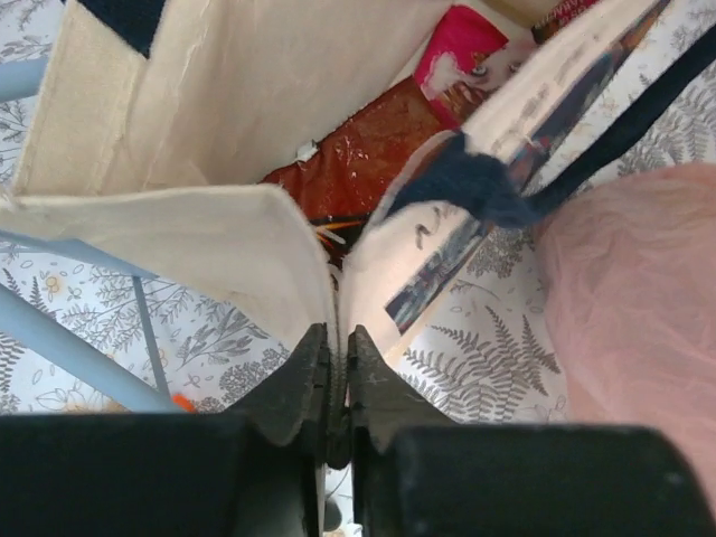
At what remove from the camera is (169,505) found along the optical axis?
0.030 meters

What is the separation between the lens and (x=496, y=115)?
201 millimetres

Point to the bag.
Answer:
(675, 324)

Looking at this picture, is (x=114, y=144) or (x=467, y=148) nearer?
(x=114, y=144)

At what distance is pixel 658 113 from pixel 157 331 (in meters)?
0.357

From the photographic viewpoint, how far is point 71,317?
377 mm

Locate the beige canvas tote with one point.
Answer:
[205, 241]

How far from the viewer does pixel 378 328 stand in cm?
20.4

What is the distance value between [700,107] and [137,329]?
0.477 meters

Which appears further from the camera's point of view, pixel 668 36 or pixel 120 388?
pixel 668 36

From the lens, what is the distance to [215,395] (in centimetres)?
36.4

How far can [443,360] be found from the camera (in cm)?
36.1

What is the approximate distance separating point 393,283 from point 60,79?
0.440ft

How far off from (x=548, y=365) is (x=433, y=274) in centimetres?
18.3

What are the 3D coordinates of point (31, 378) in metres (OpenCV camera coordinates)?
(-0.260, 0.088, 0.372)

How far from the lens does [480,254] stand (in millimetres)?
371

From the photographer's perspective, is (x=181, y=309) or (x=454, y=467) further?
(x=181, y=309)

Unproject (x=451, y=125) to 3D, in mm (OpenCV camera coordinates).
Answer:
(67, -103, 350)

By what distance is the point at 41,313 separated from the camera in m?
0.174
